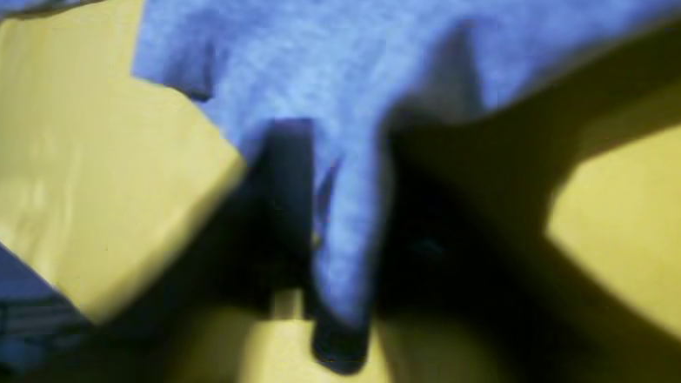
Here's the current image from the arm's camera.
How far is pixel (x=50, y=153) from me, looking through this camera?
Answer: Depth: 292mm.
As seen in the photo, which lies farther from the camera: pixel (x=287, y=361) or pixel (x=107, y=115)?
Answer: Pixel (x=107, y=115) is further away.
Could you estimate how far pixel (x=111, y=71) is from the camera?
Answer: Looks like 230mm.
